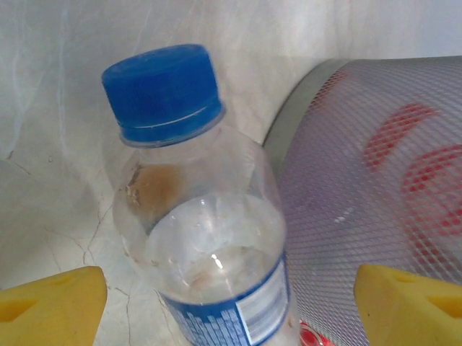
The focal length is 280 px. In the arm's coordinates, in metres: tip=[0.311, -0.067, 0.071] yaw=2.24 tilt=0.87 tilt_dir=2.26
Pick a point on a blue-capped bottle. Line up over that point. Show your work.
Blue-capped bottle: pixel (203, 238)
Going straight down, the gripper lands at: (229, 281)
Offset right in the image ≈ -0.008 m
Offset up in the image ≈ 0.019 m
Image right, in the arm's axes = (cos(yaw), sin(yaw)) = (cos(2.24), sin(2.24)) = (-0.620, 0.784)
Image up, in the arm's axes = (-sin(yaw), cos(yaw)) = (-0.784, -0.620)
Move = offset right × image right + offset up × image up = -0.008 × (-0.620, 0.784) + 0.019 × (-0.784, -0.620) = (-0.010, -0.018) m
New position = tip + move = (0.311, -0.067) + (-0.010, -0.018) = (0.301, -0.085) m
Length of the move = √((-0.010)² + (-0.018)²) = 0.021 m
Lined up before moving (within 0.02 m)? 0.021 ≥ 0.02, so no
